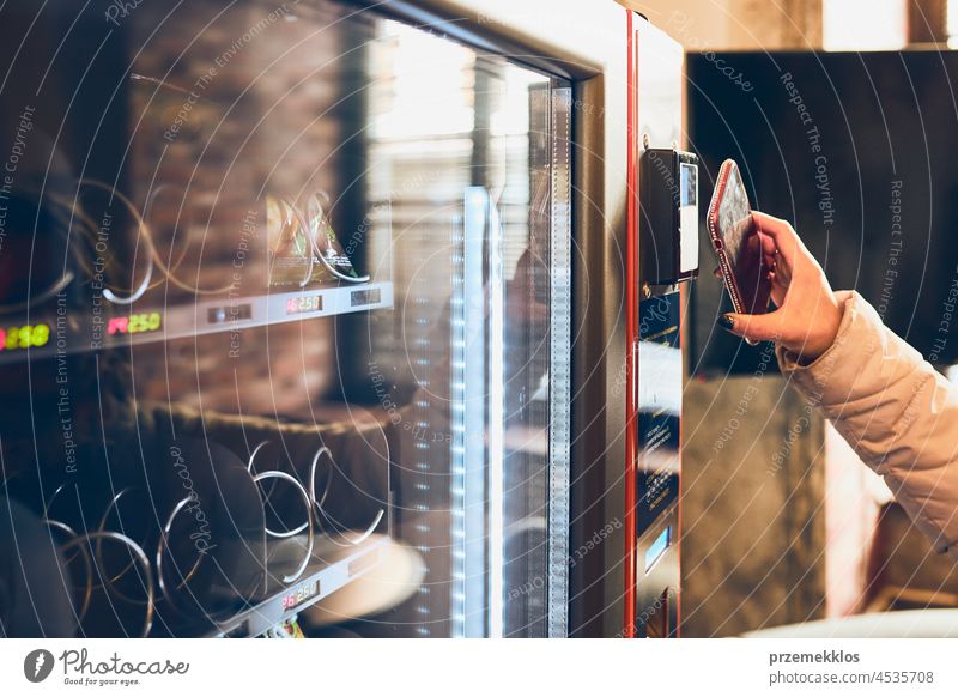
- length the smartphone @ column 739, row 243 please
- Judging from the image, the smartphone @ column 739, row 243 is about 5.5 in long.
